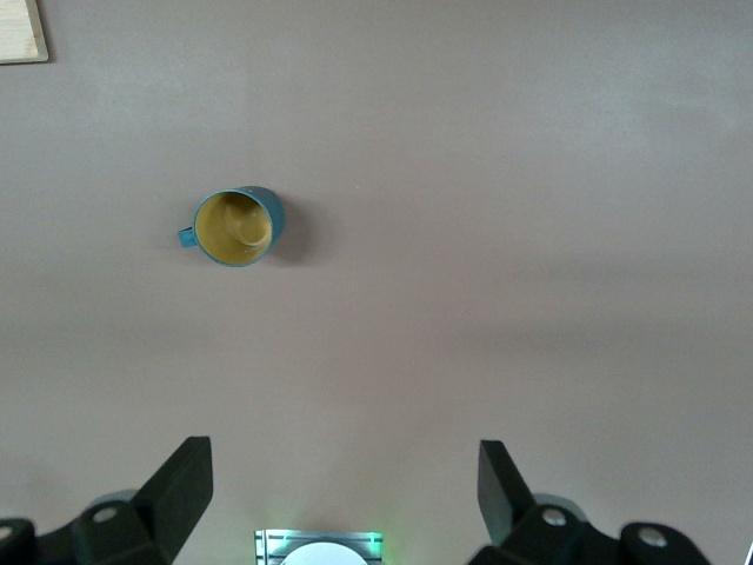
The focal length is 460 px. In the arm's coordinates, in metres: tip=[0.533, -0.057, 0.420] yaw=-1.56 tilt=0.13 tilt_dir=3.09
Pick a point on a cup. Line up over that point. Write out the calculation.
Cup: at (239, 223)
Where the gripper would land: (369, 248)
Offset right in the image ≈ -0.160 m
Offset up in the image ≈ 0.035 m
Image right, in the arm's axes = (cos(yaw), sin(yaw)) = (cos(-1.56), sin(-1.56)) = (0.011, -1.000)
Image up, in the arm's axes = (-sin(yaw), cos(yaw)) = (1.000, 0.011)
Move = offset right × image right + offset up × image up = -0.160 × (0.011, -1.000) + 0.035 × (1.000, 0.011) = (0.033, 0.160) m
New position = tip + move = (0.533, -0.057) + (0.033, 0.160) = (0.566, 0.103) m
Distance to move = √(0.033² + 0.160²) = 0.163 m
Lined up to begin with (within 0.02 m)? 0.163 ≥ 0.02, so no
